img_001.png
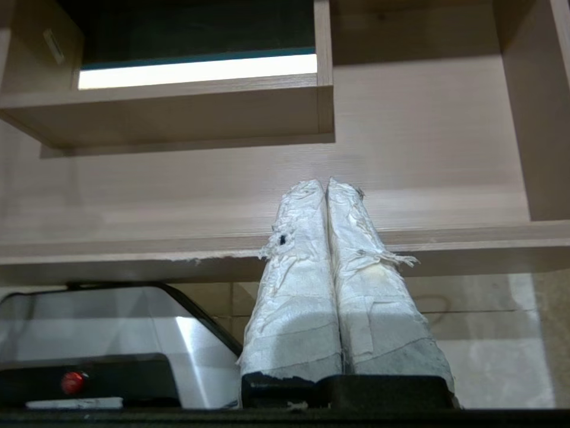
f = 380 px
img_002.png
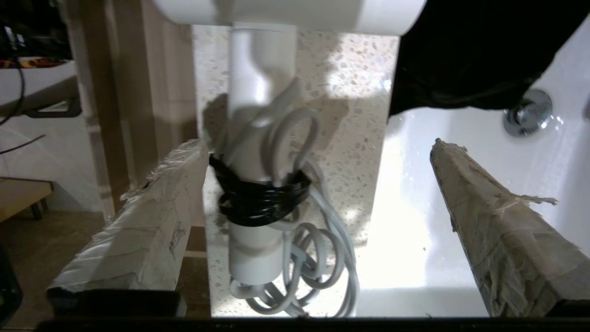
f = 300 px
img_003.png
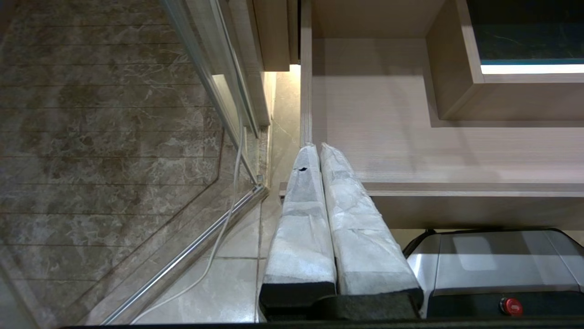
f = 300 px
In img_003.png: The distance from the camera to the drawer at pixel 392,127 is 563 millimetres.
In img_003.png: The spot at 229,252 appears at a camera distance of 735 millimetres.
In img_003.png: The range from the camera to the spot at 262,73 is 639 millimetres.
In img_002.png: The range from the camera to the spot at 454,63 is 275 millimetres.
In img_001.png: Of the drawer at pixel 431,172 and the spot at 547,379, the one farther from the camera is the spot at 547,379.
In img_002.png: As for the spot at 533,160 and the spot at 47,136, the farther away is the spot at 47,136.
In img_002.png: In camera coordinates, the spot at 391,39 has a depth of 188 millimetres.
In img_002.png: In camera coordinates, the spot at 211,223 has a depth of 233 millimetres.
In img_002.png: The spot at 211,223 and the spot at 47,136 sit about 1115 millimetres from each other.
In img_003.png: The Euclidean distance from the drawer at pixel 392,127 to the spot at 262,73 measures 293 millimetres.
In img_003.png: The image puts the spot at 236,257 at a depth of 731 millimetres.
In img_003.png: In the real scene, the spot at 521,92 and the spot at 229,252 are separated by 669 millimetres, point to point.
